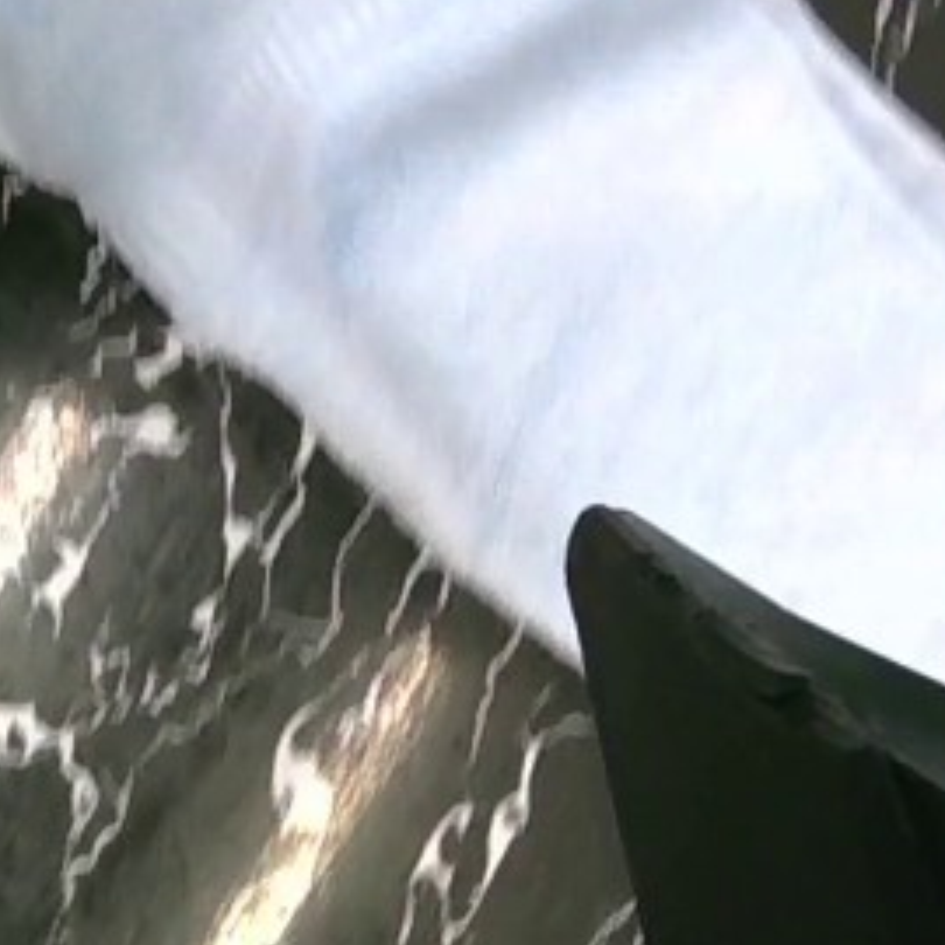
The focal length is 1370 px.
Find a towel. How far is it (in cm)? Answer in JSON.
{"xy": [523, 183], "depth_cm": 32.0}
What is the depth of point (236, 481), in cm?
32.7
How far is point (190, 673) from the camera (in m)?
0.330
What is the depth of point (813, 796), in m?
0.084
